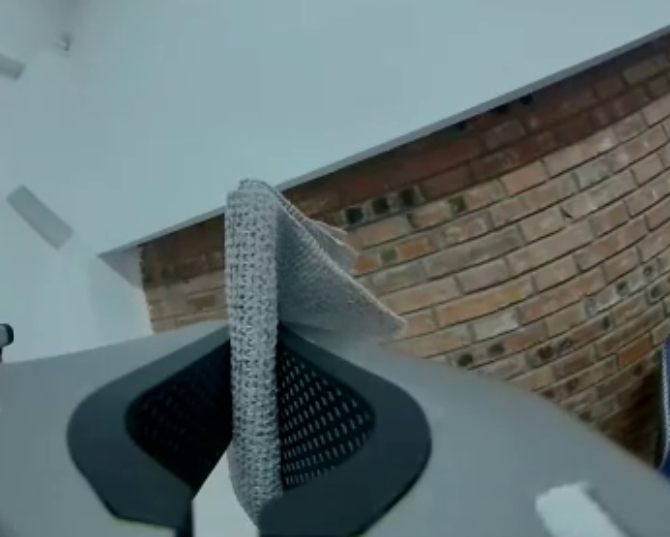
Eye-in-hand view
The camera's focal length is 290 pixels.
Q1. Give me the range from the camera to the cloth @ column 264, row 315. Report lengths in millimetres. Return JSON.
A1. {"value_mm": 88}

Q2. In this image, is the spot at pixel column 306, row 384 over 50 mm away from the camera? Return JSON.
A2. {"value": true}

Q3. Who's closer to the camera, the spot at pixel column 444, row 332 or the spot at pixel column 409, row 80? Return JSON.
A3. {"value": "spot at pixel column 409, row 80"}

